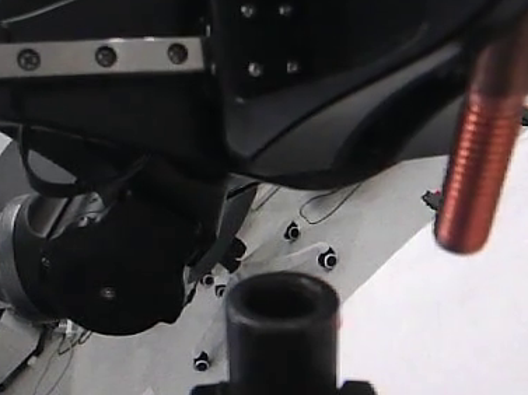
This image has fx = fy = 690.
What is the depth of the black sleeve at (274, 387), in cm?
10.2
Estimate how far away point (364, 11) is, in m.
0.109
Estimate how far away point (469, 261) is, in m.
0.616
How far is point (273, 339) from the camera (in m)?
0.098
